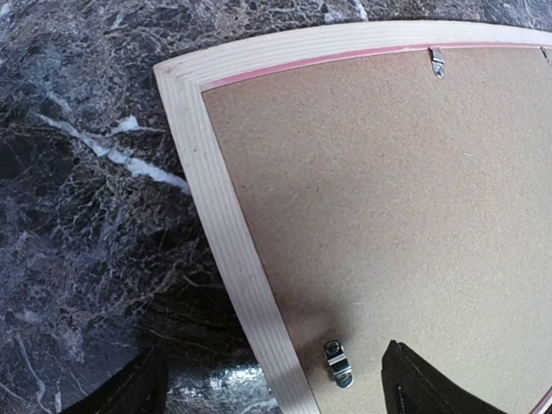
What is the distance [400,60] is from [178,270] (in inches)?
5.51

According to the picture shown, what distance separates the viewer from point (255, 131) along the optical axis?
0.111 m

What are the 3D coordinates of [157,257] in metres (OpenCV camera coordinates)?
(-0.044, 0.020, 0.111)

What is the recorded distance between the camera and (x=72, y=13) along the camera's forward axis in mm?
104

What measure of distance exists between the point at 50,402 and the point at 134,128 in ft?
0.462

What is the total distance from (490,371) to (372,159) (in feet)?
0.516

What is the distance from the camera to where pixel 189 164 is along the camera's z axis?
10.8cm

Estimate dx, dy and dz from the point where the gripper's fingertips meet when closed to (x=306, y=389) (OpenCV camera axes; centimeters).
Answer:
(1.3, 2.1, 1.3)

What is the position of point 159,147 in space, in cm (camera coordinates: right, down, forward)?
(-4.4, -2.4, 11.2)

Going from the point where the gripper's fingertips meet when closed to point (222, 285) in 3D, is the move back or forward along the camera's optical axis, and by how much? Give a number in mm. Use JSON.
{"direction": "forward", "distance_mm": 23}

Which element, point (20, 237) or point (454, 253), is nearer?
point (20, 237)

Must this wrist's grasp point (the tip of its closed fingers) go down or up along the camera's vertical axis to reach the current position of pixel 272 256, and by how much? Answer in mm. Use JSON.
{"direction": "up", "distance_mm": 35}

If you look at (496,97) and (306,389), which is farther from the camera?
(496,97)

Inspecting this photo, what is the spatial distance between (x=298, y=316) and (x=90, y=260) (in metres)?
0.088

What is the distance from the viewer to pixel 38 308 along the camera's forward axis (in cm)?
9.9

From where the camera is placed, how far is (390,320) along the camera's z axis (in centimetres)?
11.7

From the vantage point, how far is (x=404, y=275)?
11.9 cm

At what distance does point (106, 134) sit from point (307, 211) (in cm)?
8.9

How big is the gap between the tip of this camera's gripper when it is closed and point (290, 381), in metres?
0.025

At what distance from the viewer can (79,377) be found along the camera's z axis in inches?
3.99

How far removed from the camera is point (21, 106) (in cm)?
9.9

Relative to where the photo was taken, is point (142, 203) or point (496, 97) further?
point (496, 97)

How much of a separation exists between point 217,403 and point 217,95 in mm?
133

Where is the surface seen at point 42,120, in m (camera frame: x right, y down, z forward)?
(-0.101, -0.039, 0.102)

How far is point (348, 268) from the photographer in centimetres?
11.7
